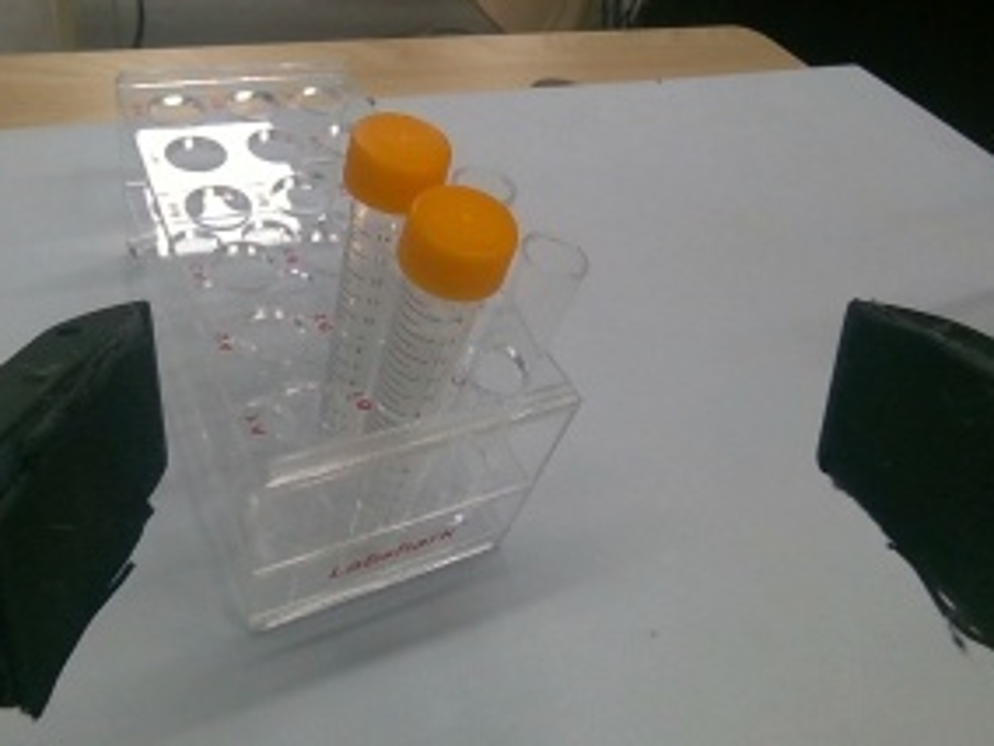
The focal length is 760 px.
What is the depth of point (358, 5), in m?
2.08
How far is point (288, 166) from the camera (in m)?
0.23
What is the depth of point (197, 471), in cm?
22.0
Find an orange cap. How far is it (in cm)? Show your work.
Location: (456, 246)
Edges: (438, 295), (477, 191)
Apparent span = √((477 - 438)² + (295 - 191)²) = 111 px
Actual span ≈ 2.1 cm
Distance = focal length · actual span / apparent span = 760 · 2.1 / 111 = 14.4 cm
